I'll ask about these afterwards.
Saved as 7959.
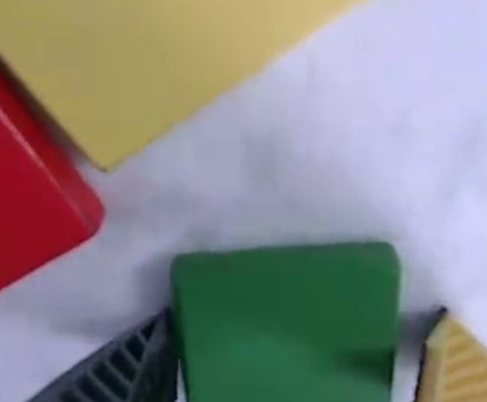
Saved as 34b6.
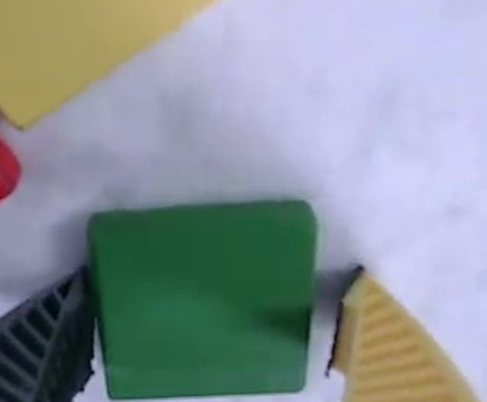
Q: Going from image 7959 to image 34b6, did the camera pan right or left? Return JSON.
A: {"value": "right"}
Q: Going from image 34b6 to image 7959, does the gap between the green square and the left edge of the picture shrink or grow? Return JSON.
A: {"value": "grow"}
